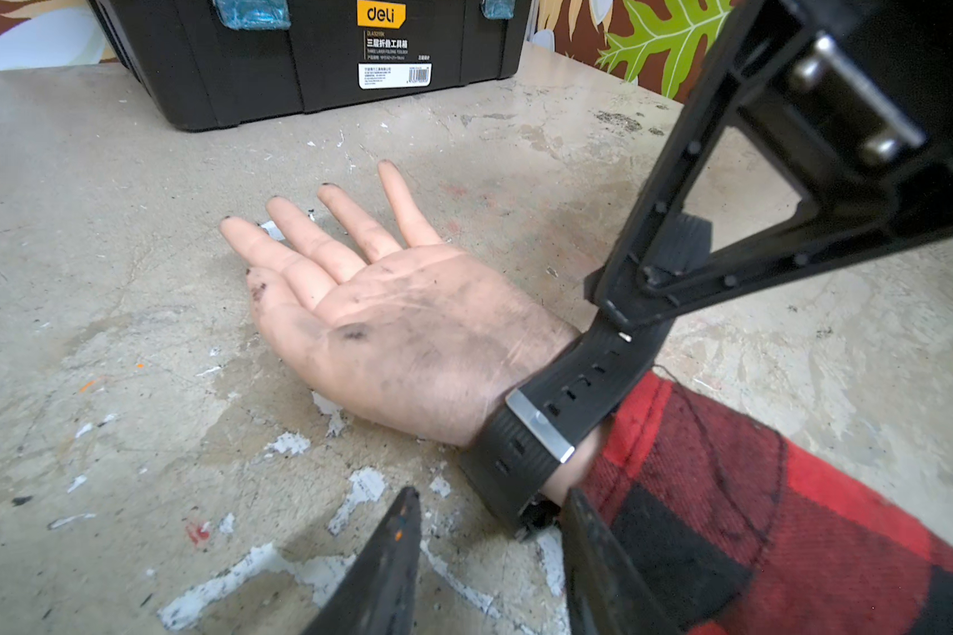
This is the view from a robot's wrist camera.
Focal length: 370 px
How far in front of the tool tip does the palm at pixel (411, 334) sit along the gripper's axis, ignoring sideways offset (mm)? 44 mm
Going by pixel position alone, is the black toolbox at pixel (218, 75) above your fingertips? yes
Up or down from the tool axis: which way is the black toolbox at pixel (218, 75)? up
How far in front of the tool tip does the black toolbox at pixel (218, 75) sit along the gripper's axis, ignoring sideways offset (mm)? 259 mm
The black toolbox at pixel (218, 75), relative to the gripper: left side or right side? left
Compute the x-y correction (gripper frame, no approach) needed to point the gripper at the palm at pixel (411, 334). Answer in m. left by 0.028 m, up by 0.021 m
